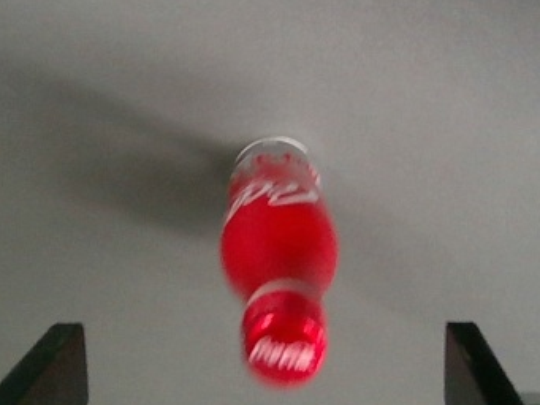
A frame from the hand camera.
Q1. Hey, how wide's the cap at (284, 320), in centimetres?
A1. Something like 2.5 cm.

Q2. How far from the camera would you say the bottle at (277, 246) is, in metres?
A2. I'd say 0.227 m.

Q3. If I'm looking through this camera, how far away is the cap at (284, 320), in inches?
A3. Maybe 7.3 in.

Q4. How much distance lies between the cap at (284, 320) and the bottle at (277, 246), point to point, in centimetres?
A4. Somewhere around 4.4 cm.

